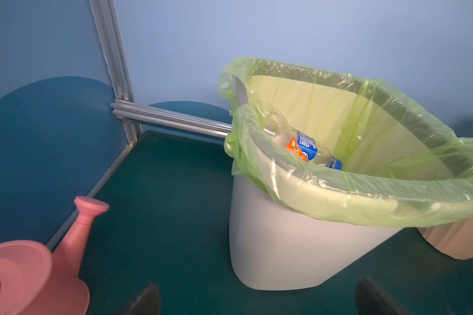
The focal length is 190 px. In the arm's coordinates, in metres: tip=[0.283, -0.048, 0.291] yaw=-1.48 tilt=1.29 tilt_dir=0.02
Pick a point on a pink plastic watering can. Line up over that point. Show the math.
Pink plastic watering can: pixel (34, 294)
Going straight down, the gripper lands: below the image
Gap right in the image ≈ -0.195 m
Gap up in the image ≈ 0.040 m
Image right, in the arm's axes = (cos(yaw), sin(yaw)) = (cos(-1.48), sin(-1.48)) = (0.091, -0.996)
Image up, in the arm's axes = (-sin(yaw), cos(yaw)) = (0.996, 0.091)
Move = gap right × image right + gap up × image up = -0.195 × (0.091, -0.996) + 0.040 × (0.996, 0.091) = (0.022, 0.198) m
Goal = tip + move = (0.283, -0.048) + (0.022, 0.198) = (0.305, 0.150) m
Distance to move = √(0.022² + 0.198²) = 0.199 m
Lined up before moving (within 0.02 m)? 0.199 ≥ 0.02, so no
